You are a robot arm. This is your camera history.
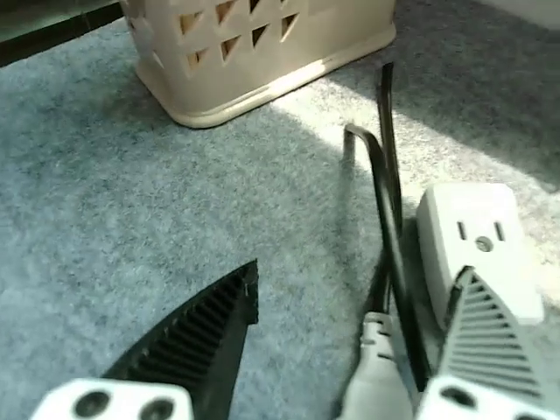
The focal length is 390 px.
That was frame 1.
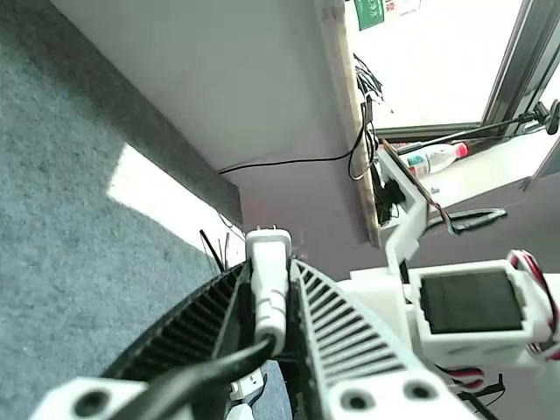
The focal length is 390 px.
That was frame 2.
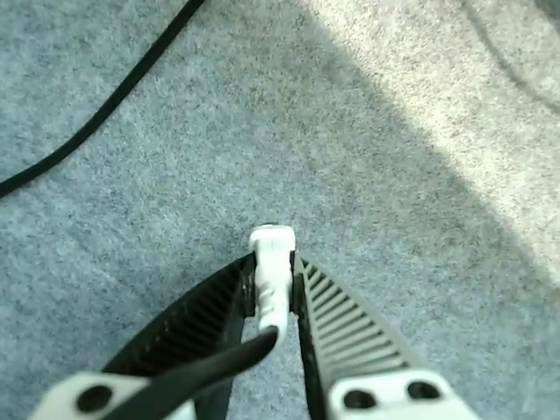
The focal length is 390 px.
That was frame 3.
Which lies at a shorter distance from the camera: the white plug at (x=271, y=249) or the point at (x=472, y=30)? The white plug at (x=271, y=249)
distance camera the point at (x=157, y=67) ~14.3 centimetres
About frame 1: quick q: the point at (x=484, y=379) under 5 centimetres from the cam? Nope
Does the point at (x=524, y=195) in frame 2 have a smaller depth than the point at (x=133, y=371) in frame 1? Nope
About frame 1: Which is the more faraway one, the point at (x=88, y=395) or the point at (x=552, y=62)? The point at (x=552, y=62)
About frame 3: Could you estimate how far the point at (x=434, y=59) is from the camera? ~15.1 centimetres
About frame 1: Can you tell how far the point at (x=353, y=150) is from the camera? ~20.7 centimetres
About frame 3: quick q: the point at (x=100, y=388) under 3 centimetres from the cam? Nope
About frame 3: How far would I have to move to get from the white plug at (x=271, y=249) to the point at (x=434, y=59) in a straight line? ~9.6 centimetres
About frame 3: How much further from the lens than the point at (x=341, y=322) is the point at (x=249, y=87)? ~5.0 centimetres
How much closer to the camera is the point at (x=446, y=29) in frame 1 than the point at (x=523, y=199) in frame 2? 77.7 centimetres
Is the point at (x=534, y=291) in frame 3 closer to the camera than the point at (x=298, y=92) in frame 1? Yep
